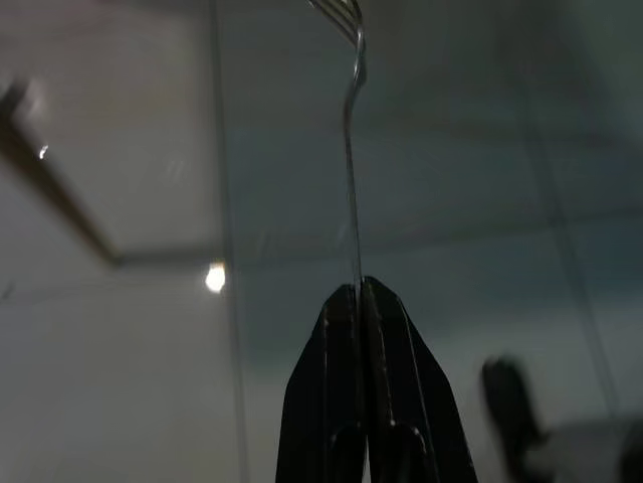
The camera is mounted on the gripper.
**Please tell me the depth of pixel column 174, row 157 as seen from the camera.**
Around 83.1cm.

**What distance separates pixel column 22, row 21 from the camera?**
About 91.7cm from the camera.

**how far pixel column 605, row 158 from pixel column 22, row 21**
It's about 129.9cm.

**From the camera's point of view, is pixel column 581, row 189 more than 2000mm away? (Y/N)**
N

